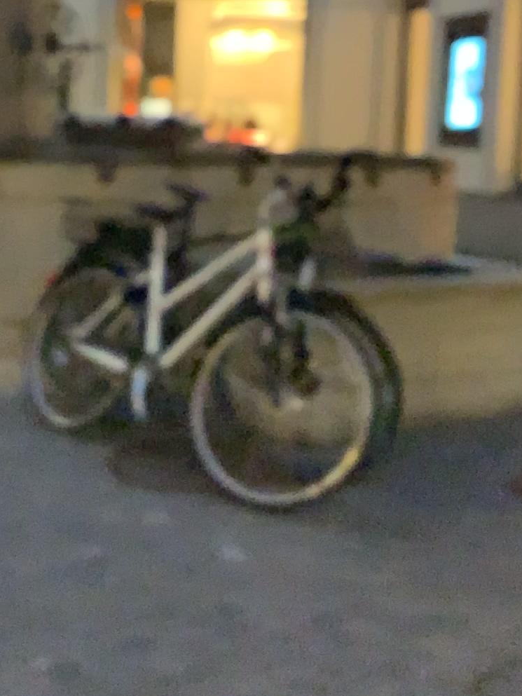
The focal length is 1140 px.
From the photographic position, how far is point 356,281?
477cm

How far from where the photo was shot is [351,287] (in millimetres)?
4711

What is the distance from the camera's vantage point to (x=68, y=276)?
4849 mm

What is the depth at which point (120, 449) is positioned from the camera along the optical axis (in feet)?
14.2

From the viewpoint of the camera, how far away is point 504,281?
494 cm

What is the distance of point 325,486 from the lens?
148 inches

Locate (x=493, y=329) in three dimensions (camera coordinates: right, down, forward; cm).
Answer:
(98, -9, 493)

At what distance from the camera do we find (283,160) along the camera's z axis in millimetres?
4219

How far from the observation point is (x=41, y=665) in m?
2.71

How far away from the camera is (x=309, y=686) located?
269 cm

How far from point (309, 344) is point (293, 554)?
30.9 inches

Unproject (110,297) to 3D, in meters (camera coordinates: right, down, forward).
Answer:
(-0.61, -0.20, 4.56)

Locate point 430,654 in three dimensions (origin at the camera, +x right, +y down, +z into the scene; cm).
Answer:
(40, 72, 285)
